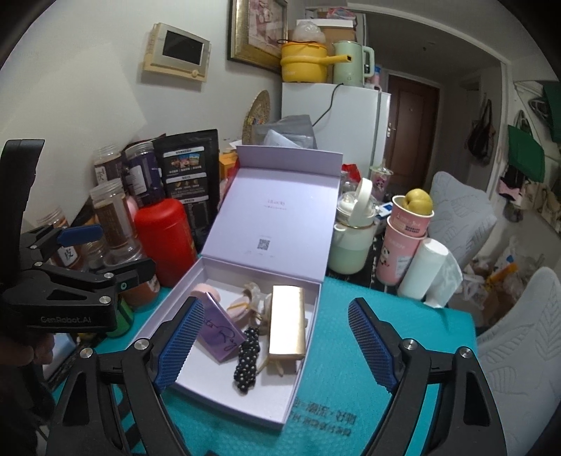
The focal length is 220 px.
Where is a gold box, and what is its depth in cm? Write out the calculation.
Position in the image: (288, 321)
Edges: (270, 322), (304, 322)
Apparent span = 304 - 270 = 34 px
True span ~ 4.3 cm
Depth = focal length * true span / apparent span = 220 * 4.3 / 34 = 27.8 cm
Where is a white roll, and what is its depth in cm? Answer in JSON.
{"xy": [423, 268], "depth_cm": 33.1}
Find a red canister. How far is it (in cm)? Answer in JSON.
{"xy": [165, 240], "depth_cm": 34.0}
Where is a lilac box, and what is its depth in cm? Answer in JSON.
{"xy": [273, 395], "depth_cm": 23.2}
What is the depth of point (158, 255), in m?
0.347
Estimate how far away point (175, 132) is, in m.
0.524
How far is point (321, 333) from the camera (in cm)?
31.8
